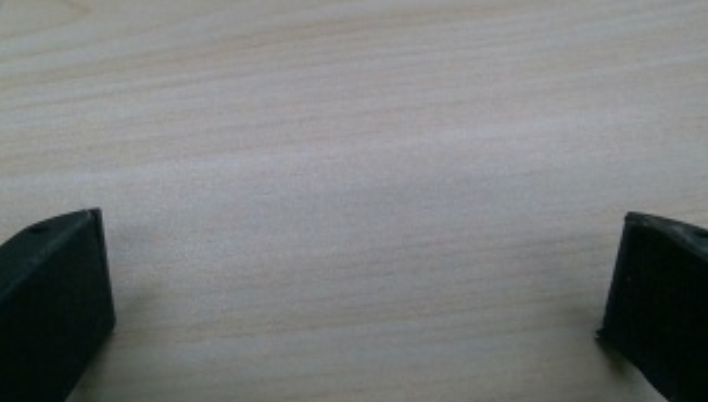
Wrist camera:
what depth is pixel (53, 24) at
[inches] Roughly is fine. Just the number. 5
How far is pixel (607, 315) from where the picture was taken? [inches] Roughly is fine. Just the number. 4
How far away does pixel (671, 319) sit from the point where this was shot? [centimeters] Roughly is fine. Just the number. 8
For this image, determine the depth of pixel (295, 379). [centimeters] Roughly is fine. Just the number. 10
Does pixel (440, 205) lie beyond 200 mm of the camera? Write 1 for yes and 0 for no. 0
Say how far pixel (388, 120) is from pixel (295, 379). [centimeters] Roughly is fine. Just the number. 6
